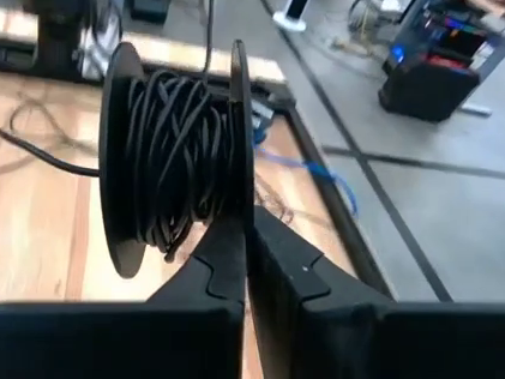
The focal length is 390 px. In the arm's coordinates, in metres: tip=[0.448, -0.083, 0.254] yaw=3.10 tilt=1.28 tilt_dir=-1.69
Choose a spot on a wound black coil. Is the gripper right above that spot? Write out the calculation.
Wound black coil: pixel (176, 133)
Going straight down, the gripper lands at: (243, 225)
Error right in the image ≈ -0.024 m
Error up in the image ≈ 0.016 m
Image right, in the arm's axes = (cos(yaw), sin(yaw)) = (cos(3.10), sin(3.10)) = (-0.999, 0.042)
Image up, in the arm's axes = (-sin(yaw), cos(yaw)) = (-0.042, -0.999)
Move = error right * image right + error up * image up = -0.024 * (-0.999, 0.042) + 0.016 * (-0.042, -0.999) = (0.023, -0.017) m
Target = tip + move = (0.448, -0.083) + (0.023, -0.017) = (0.471, -0.100) m
Length of the move = sqrt(0.023^2 + (-0.017)^2) = 0.029 m
Lined up (within 0.02 m)? 0.029 >= 0.02, so no
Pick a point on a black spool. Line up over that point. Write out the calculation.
Black spool: pixel (126, 246)
Going straight down, the gripper lands at: (243, 225)
Error right in the image ≈ -0.030 m
Error up in the image ≈ 0.000 m
Image right, in the arm's axes = (cos(yaw), sin(yaw)) = (cos(3.10), sin(3.10)) = (-0.999, 0.042)
Image up, in the arm's axes = (-sin(yaw), cos(yaw)) = (-0.042, -0.999)
Move = error right * image right + error up * image up = -0.030 * (-0.999, 0.042) + 0.000 * (-0.042, -0.999) = (0.030, -0.001) m
Target = tip + move = (0.448, -0.083) + (0.030, -0.001) = (0.478, -0.084) m
Length of the move = sqrt(0.030^2 + (-0.001)^2) = 0.030 m
Lined up to begin with (within 0.02 m)? 0.030 >= 0.02, so no
